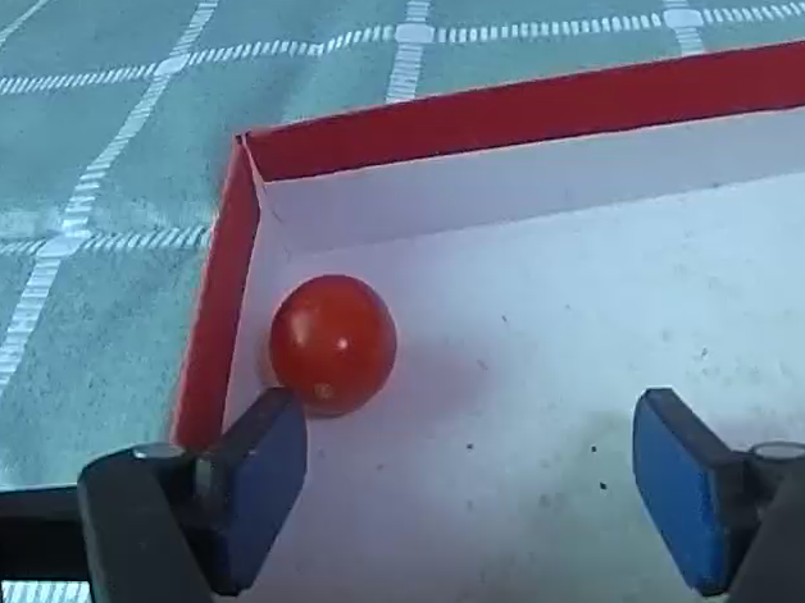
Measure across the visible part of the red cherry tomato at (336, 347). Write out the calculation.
Actual size ≈ 2.6 cm
Endpoints: (288, 294), (376, 391)
Size in pixels = √((376 − 288)² + (391 − 294)²) = 131 px
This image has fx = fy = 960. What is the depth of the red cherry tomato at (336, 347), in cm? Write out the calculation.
Depth = focal length × actual size / size in pixels = 960 × 2.6 / 131 = 19.1 cm
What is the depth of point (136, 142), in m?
0.296
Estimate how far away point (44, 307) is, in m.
0.234
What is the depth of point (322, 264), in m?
0.230
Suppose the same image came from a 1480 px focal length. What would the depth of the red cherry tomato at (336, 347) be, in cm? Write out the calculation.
Depth = focal length × actual size / size in pixels = 1480 × 2.6 / 131 = 29.4 cm
